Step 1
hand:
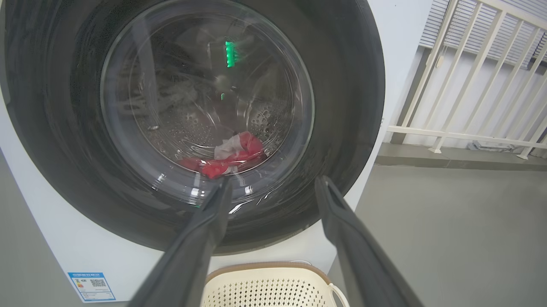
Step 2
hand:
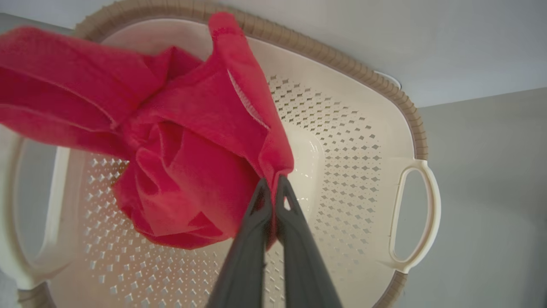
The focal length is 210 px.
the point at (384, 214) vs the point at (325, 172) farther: The point at (325, 172).
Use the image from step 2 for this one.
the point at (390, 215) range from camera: 19.6 centimeters.
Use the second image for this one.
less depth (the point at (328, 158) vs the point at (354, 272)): The point at (354, 272).
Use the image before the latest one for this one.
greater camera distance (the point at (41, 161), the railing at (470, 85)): The railing at (470, 85).
